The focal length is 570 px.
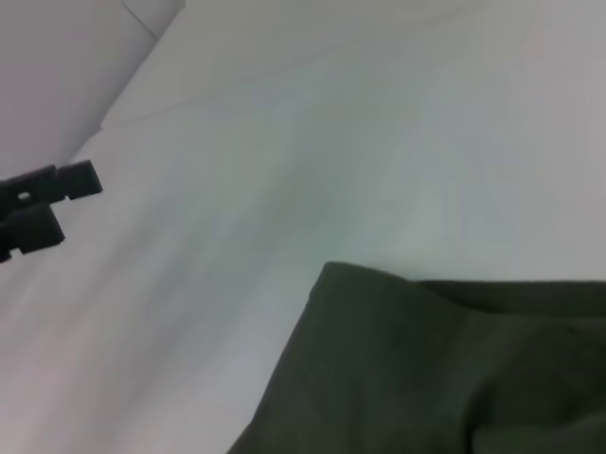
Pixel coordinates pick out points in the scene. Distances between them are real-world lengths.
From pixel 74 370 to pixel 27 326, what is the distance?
13.5 cm

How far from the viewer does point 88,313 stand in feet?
1.542

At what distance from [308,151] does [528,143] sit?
169mm

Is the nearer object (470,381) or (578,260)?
(470,381)

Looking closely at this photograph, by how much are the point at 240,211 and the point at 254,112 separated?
13.1 cm

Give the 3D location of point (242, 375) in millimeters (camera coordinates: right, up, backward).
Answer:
(-35, -78, -310)

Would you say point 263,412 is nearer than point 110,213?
Yes

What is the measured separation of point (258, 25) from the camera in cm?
64.7

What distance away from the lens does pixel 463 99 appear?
1.106 ft

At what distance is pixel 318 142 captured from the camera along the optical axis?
411 millimetres

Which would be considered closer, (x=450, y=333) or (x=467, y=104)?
(x=450, y=333)

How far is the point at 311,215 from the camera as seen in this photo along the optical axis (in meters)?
0.362

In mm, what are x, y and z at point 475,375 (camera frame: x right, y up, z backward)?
(51, -45, -177)

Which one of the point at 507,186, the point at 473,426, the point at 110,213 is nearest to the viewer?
the point at 473,426

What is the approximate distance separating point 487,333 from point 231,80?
461 mm

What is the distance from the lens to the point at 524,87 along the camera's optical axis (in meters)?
0.311

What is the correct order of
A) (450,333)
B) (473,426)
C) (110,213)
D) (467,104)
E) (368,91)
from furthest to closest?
(110,213)
(368,91)
(467,104)
(450,333)
(473,426)

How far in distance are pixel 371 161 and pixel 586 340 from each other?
192 millimetres

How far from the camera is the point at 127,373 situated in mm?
380

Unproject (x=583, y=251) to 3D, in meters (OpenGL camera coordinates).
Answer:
(0.109, -0.008, -0.230)

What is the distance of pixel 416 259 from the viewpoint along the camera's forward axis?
0.283 meters

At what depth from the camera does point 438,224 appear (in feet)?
0.945

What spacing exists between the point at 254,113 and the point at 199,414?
0.942 ft
